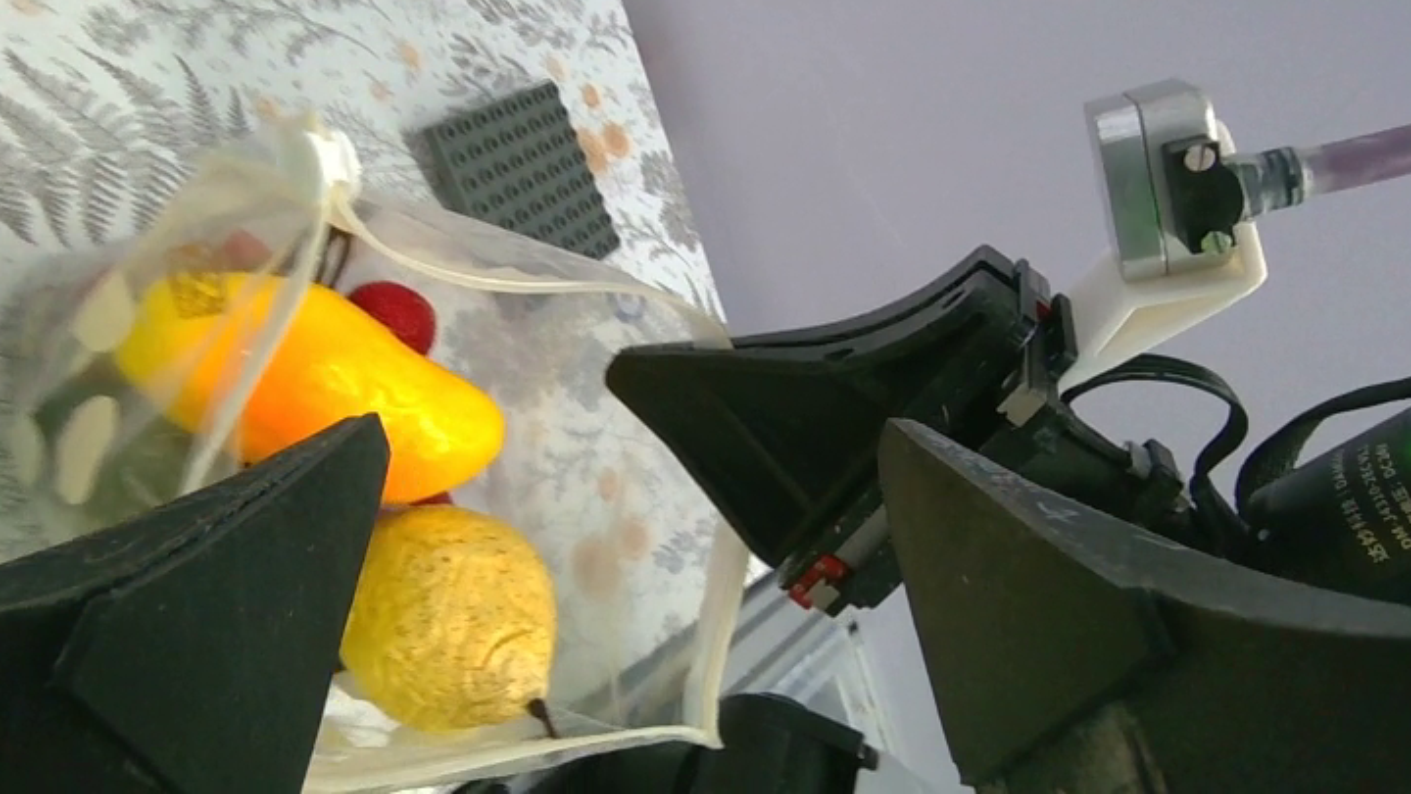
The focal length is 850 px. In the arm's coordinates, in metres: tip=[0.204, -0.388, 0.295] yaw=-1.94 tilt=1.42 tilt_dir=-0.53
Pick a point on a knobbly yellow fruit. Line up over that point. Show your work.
Knobbly yellow fruit: pixel (449, 638)
Where the gripper would land: (83, 607)
Error right in the image ≈ 0.053 m
Error up in the image ≈ -0.019 m
Image right, in the arm's axes = (cos(yaw), sin(yaw)) = (cos(-1.94), sin(-1.94)) = (-0.361, -0.933)
Image up, in the arm's axes = (-sin(yaw), cos(yaw)) = (0.933, -0.361)
Move = error right × image right + error up × image up = 0.053 × (-0.361, -0.933) + (-0.019) × (0.933, -0.361) = (-0.037, -0.043) m
Goal = tip + move = (0.204, -0.388) + (-0.037, -0.043) = (0.167, -0.431) m
Length of the move = √((-0.037)² + (-0.043)²) = 0.057 m
Lined up already (within 0.02 m)? 0.057 ≥ 0.02, so no
